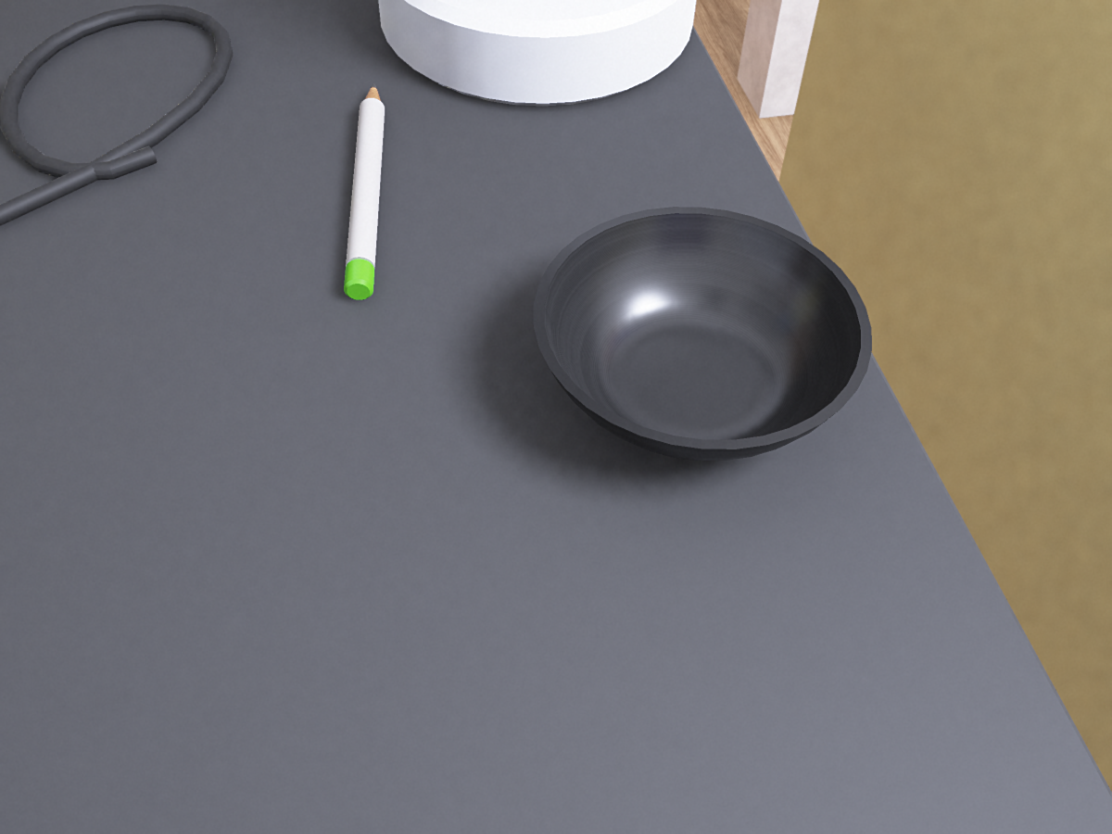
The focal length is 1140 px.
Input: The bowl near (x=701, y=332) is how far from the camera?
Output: 34.4 centimetres
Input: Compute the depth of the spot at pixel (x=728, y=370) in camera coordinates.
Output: 33.4 centimetres
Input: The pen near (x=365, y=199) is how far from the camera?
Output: 37.2 centimetres
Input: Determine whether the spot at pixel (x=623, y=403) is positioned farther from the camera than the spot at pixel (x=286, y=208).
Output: no
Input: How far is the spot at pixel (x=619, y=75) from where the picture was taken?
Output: 41.7 centimetres
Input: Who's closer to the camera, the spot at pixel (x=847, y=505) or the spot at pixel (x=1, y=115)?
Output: the spot at pixel (x=847, y=505)
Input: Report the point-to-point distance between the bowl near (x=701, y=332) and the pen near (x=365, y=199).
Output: 11.9 centimetres
